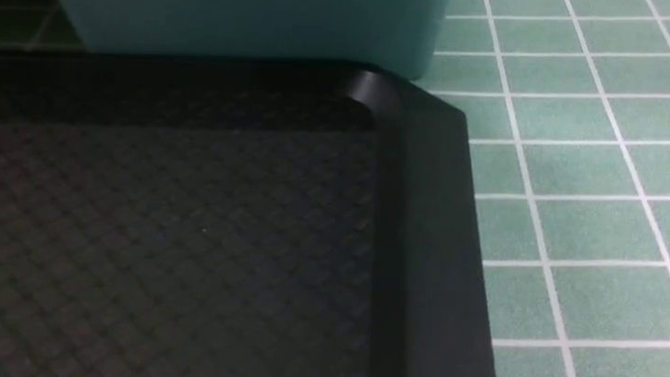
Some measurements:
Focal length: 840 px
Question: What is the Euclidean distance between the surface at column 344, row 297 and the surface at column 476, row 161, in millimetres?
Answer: Approximately 103 mm

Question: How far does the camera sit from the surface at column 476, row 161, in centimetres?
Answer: Approximately 37.1 cm

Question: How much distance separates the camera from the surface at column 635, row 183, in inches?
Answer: Approximately 13.9 in

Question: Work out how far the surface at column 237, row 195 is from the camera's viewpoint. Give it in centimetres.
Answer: Approximately 35.4 cm

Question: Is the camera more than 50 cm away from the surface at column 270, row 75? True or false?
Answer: False

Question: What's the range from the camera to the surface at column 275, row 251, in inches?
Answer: Approximately 12.8 in

